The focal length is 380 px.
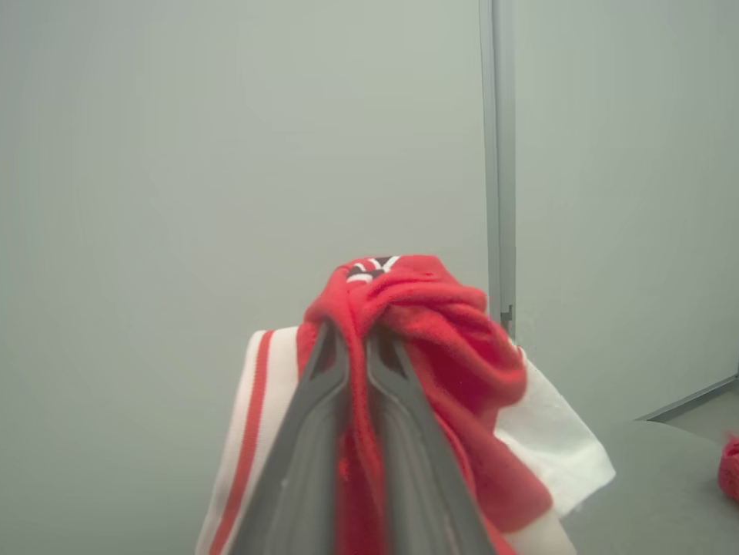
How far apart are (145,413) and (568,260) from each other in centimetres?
84.4

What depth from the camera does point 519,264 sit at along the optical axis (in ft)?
2.523

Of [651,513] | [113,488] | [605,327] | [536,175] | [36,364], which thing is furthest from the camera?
[605,327]

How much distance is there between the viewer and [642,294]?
0.914 metres

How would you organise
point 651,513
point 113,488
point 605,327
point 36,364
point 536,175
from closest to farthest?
point 651,513 → point 36,364 → point 113,488 → point 536,175 → point 605,327

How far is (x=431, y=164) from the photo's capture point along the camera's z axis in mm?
662

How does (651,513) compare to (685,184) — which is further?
(685,184)

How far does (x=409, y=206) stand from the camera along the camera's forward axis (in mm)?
662

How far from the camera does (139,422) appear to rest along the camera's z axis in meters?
0.558

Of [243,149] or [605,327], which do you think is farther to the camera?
[605,327]

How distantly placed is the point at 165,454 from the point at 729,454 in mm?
755

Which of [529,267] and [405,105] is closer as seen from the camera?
[405,105]

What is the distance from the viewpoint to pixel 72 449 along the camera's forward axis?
0.529m

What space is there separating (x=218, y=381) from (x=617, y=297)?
88.3 cm

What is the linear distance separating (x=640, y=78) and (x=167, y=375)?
106.5 cm

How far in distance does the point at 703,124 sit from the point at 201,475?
1302 mm

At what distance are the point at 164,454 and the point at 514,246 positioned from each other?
0.725 m

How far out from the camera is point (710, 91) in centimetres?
87.5

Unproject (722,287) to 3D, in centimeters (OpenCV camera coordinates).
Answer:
(98.1, 2.8, 102.9)

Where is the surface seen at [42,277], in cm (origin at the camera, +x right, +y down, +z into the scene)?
(-43.4, -0.1, 48.4)

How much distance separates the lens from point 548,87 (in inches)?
28.40

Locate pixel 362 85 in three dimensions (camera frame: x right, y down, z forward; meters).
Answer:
(-0.010, -0.297, 0.598)

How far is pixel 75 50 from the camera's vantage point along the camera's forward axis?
1.511 feet
